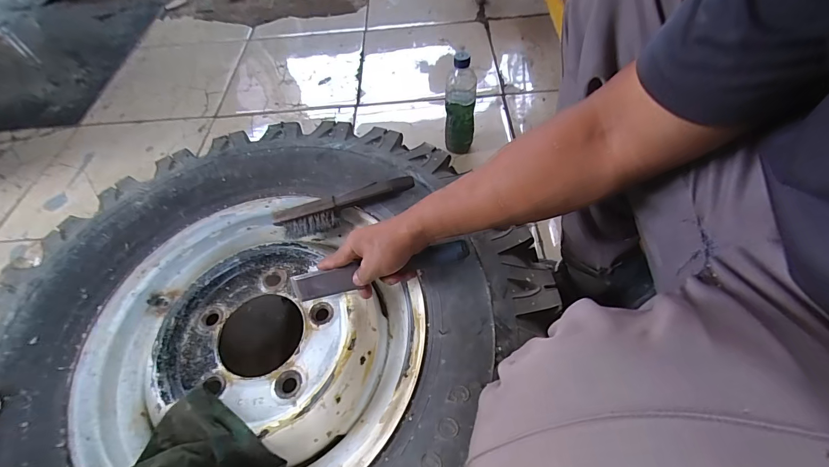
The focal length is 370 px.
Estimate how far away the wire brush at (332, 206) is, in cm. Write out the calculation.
Opposite edges: (273, 224), (414, 181)
Physical size across the view ≈ 22.1 cm
Size in the image = √((414 - 273)² + (224 - 181)²) = 147 px
Depth = focal length · physical size / size in the image = 370 · 22.1 / 147 = 55.6 cm
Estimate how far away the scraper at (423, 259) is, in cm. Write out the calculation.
Opposite edges: (291, 289), (469, 251)
Physical size across the view ≈ 23.4 cm
Size in the image = √((469 - 291)² + (289 - 251)²) = 182 px
Depth = focal length · physical size / size in the image = 370 · 23.4 / 182 = 47.6 cm
